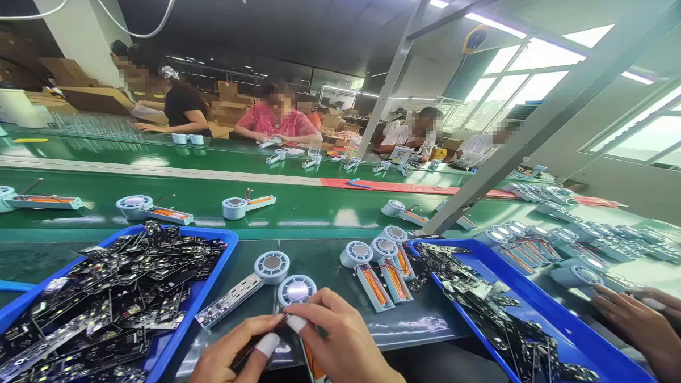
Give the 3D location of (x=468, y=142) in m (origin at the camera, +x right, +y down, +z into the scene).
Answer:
(1.319, -0.688, 2.002)

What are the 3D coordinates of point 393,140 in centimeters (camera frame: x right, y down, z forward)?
(44.3, -58.7, 157.8)

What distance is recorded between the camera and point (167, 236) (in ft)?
1.082

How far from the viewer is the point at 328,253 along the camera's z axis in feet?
1.360

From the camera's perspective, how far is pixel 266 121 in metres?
1.042

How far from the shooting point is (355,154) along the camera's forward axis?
110.2cm

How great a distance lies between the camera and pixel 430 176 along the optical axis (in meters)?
4.548

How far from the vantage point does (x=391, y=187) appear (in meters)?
0.875

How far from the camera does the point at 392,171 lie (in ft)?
4.206

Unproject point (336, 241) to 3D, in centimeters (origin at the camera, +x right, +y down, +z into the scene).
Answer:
(-1.1, 16.4, 44.4)

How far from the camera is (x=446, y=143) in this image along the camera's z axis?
3.504 m

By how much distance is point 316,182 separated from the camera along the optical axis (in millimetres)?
767

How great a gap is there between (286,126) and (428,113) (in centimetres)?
115.8
